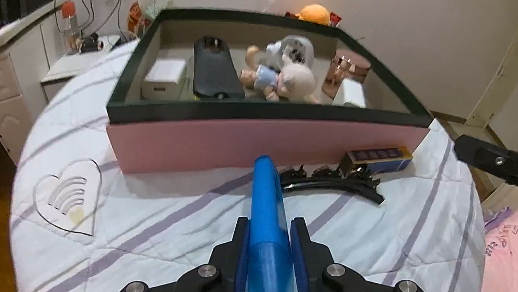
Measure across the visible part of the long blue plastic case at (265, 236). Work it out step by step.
Actual size ~ 1.8 cm
Edge pixels: (249, 236), (288, 237)
Size in pixels = sqrt((288 - 249)**2 + (237 - 236)**2) = 39 px
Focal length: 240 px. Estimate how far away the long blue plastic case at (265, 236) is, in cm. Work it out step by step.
Depth = focal length * actual size / size in pixels = 240 * 1.8 / 39 = 11.1 cm
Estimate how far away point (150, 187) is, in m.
0.152
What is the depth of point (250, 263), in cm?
9.8
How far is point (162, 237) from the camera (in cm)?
13.1
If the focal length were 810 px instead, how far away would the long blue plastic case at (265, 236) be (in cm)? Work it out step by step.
Depth = focal length * actual size / size in pixels = 810 * 1.8 / 39 = 37.4 cm
